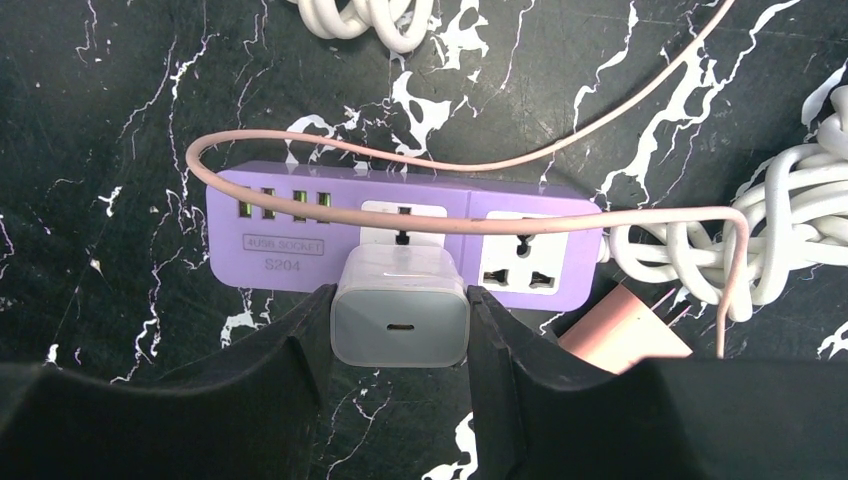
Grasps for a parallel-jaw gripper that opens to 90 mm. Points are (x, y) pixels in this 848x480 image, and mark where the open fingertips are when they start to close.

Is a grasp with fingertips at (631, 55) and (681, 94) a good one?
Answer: Yes

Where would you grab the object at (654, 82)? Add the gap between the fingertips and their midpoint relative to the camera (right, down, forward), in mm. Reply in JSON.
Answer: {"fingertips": [[638, 53], [673, 99]], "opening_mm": 26, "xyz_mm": [99, -72, 185]}

